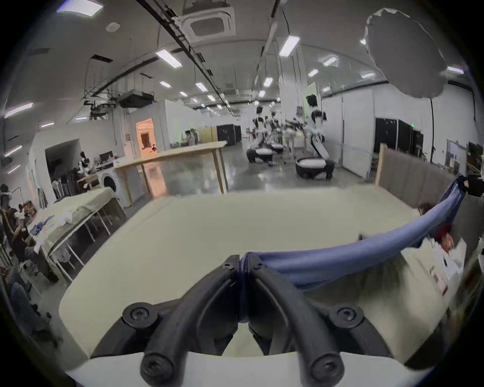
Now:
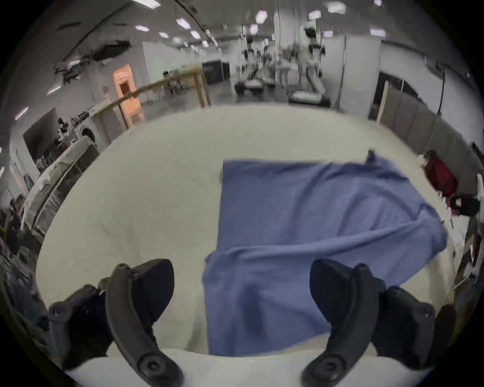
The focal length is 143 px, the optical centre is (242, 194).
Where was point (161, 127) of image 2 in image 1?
[187, 210]
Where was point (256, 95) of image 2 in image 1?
[266, 162]
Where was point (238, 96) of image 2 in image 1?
[250, 164]
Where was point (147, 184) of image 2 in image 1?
[188, 276]
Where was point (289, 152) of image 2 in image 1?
[296, 252]
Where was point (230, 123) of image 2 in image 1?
[249, 218]
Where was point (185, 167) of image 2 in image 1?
[218, 265]
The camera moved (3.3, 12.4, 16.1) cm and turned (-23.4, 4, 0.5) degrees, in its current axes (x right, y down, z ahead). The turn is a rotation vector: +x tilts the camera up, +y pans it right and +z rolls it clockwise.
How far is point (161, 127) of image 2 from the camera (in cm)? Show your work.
Match in image 1: (187, 210)
Lens distortion: too large to triangulate
Depth by eye ≈ 63.5 cm
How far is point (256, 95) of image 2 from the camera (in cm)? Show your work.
Match in image 1: (266, 162)
Lens distortion: too large to triangulate
Depth by eye ≈ 289.4 cm
